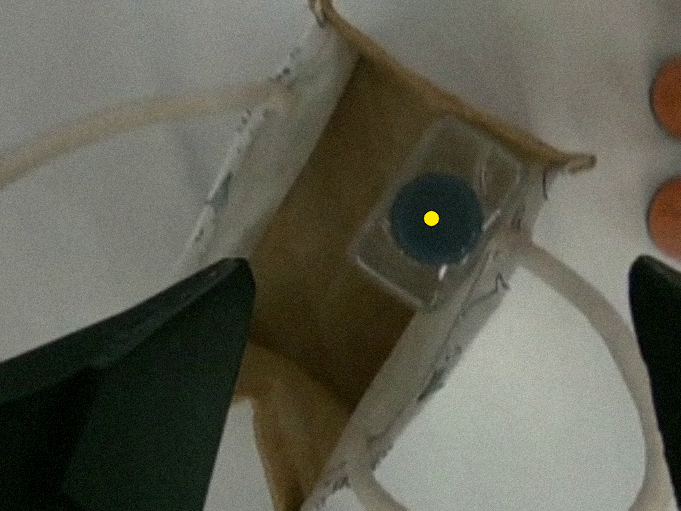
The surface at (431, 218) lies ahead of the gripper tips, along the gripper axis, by 0.067m.
